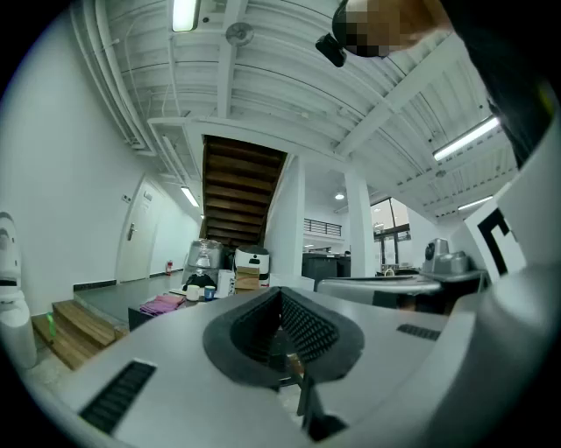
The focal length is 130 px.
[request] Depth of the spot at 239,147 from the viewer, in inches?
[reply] 69.8 in
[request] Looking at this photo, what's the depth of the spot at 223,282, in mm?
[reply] 1455 mm
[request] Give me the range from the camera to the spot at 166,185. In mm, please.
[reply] 2670 mm
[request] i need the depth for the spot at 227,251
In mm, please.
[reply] 2684 mm
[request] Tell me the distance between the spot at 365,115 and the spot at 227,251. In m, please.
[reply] 3.291 m
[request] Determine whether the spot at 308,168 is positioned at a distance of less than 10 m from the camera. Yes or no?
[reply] yes
